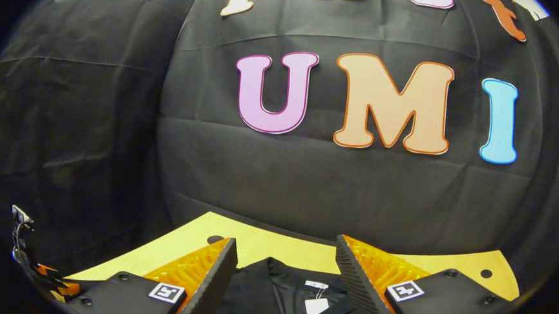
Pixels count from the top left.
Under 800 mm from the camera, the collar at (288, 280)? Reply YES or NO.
YES

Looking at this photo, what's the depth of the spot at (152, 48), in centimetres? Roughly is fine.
It's about 82 cm away.

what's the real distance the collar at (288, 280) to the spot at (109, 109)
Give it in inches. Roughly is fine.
~41 in

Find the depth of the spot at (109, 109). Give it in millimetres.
Depth: 717 mm.

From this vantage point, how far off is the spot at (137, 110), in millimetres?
That's 875 mm.

